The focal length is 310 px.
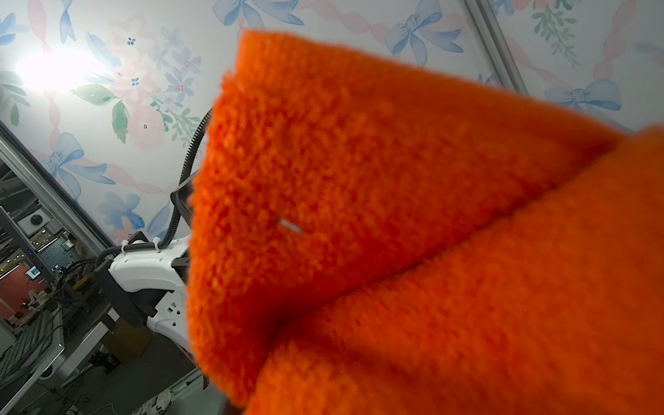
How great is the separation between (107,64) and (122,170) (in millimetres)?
223

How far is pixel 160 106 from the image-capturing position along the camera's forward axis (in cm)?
62.9

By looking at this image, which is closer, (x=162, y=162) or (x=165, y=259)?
(x=165, y=259)

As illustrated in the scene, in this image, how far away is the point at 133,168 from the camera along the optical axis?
65.7 centimetres

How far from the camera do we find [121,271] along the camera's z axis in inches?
16.06

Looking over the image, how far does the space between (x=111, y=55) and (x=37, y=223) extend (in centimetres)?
40.6

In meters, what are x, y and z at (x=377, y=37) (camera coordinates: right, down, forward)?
(0.097, -0.369, 0.730)

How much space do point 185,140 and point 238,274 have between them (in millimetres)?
707

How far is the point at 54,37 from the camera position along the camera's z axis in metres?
0.539

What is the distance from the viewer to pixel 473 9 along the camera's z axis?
74.3cm

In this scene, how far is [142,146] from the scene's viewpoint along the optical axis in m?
0.647

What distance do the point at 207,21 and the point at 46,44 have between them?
35.0 cm

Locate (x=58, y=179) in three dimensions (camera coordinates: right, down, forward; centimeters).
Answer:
(-66.0, -6.1, 63.1)

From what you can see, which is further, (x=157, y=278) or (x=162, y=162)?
(x=162, y=162)

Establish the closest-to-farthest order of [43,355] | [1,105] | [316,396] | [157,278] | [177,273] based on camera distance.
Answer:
[316,396] < [177,273] < [157,278] < [43,355] < [1,105]

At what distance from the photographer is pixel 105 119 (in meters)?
0.611

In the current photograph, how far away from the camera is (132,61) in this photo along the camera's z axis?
1.932ft

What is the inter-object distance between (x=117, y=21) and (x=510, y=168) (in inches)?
30.84

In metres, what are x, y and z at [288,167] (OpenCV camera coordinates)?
(-0.008, -0.007, 0.054)

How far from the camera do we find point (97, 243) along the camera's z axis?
2.211ft

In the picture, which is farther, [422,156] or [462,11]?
[462,11]

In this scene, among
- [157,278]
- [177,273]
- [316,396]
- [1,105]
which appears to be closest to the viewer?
[316,396]

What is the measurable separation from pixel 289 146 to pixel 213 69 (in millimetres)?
696
